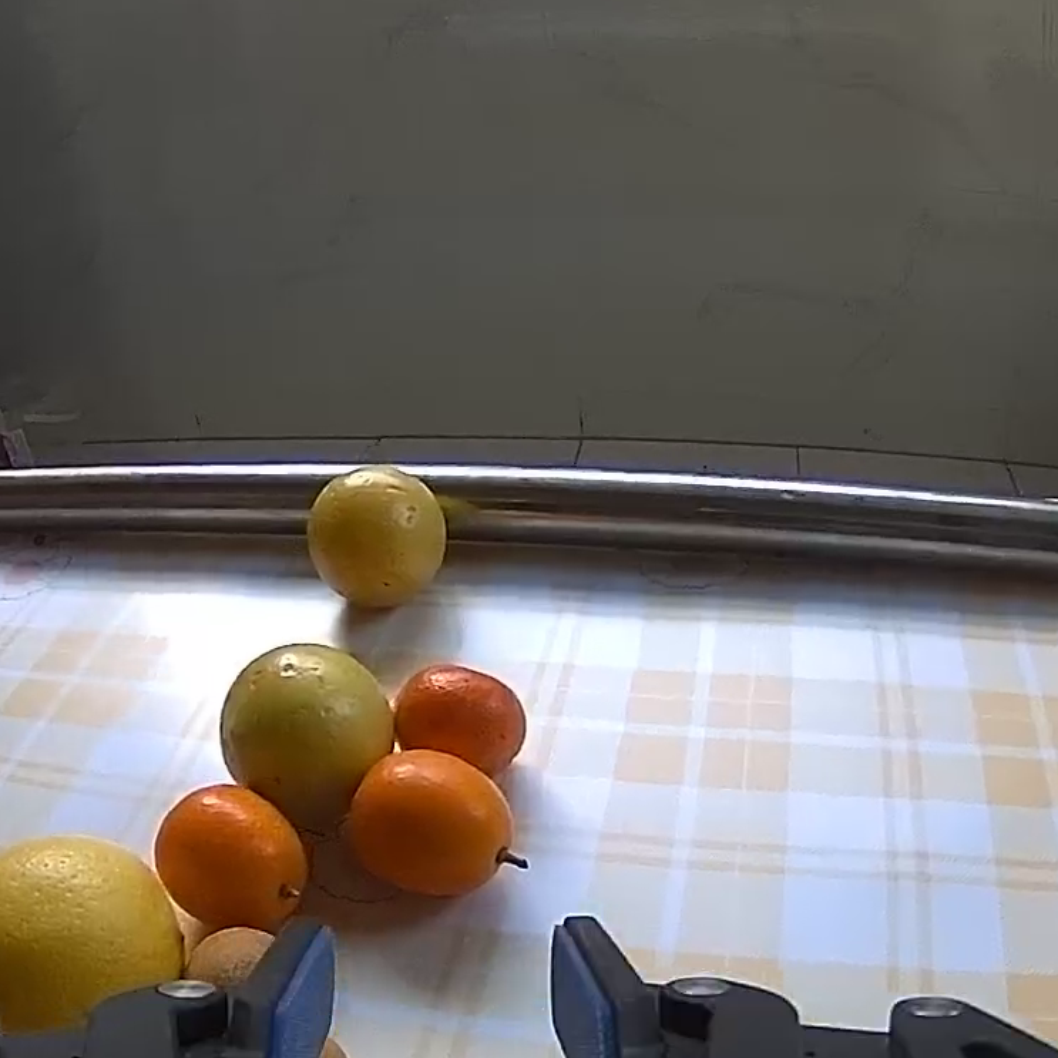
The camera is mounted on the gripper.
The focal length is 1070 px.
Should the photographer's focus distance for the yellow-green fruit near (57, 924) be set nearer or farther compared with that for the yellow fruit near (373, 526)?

nearer

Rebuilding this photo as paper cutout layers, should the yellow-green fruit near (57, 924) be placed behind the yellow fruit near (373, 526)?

no

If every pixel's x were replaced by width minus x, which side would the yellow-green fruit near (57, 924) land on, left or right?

right

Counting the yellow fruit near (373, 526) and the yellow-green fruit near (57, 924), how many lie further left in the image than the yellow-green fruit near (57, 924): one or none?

none

